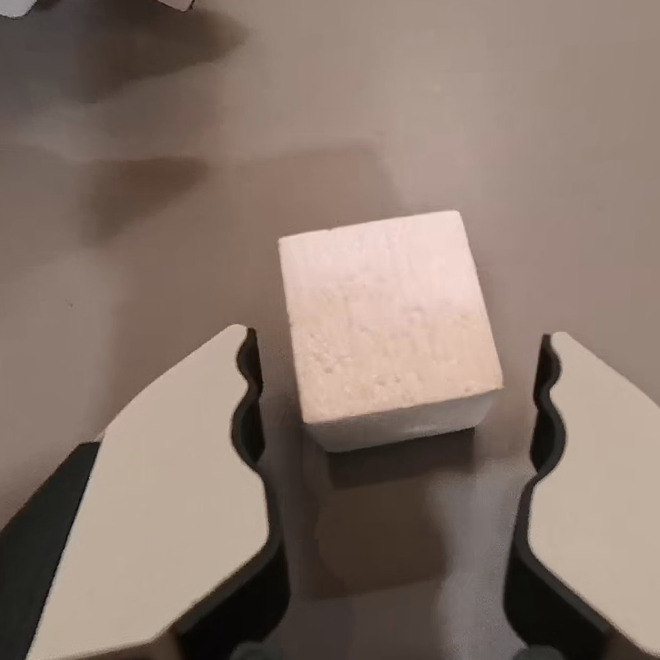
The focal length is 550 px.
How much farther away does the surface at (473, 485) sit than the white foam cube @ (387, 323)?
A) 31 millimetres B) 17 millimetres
A)
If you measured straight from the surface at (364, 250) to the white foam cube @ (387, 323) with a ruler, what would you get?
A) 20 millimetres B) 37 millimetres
A)
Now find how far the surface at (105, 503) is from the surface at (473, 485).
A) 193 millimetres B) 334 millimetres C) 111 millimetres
C)
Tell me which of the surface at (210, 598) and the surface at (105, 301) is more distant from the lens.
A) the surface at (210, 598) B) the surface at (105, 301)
B)
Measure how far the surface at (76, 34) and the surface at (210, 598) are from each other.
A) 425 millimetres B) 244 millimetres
B)
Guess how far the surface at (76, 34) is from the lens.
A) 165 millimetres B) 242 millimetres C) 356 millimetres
B)
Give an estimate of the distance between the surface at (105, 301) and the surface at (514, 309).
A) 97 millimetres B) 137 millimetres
B)
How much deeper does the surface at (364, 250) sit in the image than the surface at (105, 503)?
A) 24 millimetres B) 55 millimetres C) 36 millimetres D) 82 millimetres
B)
